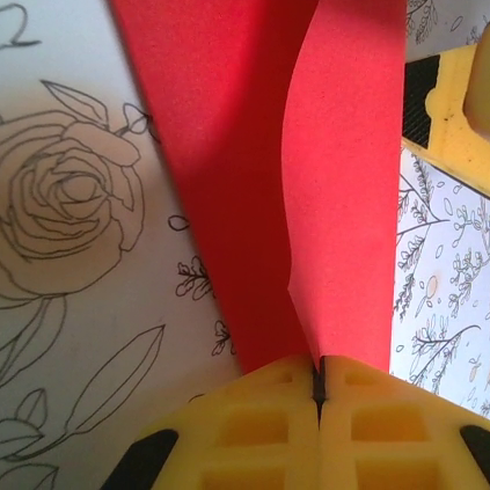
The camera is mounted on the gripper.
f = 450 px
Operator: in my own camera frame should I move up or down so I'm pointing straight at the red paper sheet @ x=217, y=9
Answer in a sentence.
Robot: Go up to aim at the red paper sheet @ x=217, y=9.
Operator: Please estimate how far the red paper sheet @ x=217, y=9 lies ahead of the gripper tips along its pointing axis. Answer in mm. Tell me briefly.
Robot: 12 mm in the pointing direction.
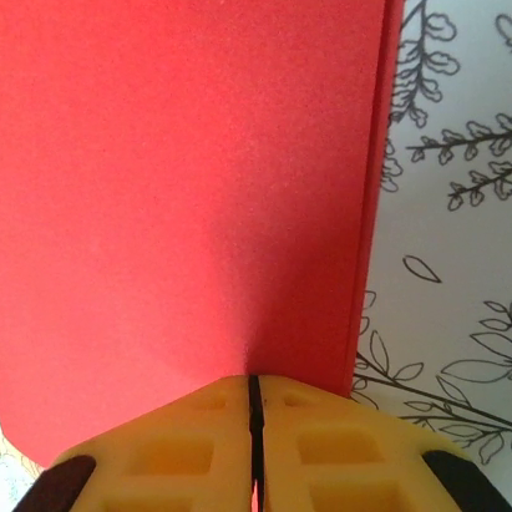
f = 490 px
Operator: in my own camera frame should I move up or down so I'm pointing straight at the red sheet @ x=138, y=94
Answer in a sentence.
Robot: Go up to aim at the red sheet.
